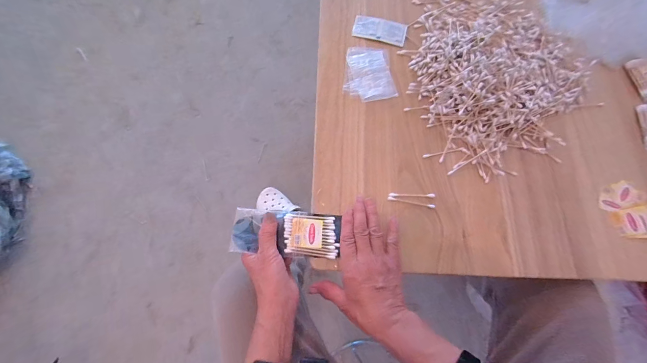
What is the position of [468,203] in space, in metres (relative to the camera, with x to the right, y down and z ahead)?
(0.224, 0.034, 0.442)

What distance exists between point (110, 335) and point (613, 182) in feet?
3.929

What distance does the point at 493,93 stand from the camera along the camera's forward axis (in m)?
0.469

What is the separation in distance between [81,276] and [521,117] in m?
1.168

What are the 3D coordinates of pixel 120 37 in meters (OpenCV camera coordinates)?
(-0.800, -0.569, 1.115)

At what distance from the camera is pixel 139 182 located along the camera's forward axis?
2.973ft

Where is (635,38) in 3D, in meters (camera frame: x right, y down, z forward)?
(0.597, -0.274, 0.549)

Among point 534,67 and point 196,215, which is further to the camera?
point 196,215

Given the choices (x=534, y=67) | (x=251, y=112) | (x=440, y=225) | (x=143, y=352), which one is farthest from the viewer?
(x=251, y=112)

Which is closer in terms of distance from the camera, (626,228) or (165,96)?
(626,228)

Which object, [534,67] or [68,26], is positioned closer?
[534,67]

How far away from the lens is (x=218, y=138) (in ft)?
3.319

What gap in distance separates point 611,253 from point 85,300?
3.937 ft

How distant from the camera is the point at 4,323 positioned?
0.811m

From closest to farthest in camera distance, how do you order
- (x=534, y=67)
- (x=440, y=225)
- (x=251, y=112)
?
1. (x=440, y=225)
2. (x=534, y=67)
3. (x=251, y=112)

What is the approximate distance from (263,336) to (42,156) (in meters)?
1.060

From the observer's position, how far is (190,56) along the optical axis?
1.104m

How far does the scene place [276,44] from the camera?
1133mm

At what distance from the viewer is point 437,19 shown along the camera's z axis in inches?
21.26

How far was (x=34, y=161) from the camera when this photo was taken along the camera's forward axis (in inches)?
36.08

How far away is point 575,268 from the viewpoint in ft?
1.356

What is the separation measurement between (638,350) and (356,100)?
0.869 m

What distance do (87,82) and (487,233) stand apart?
1.349 m
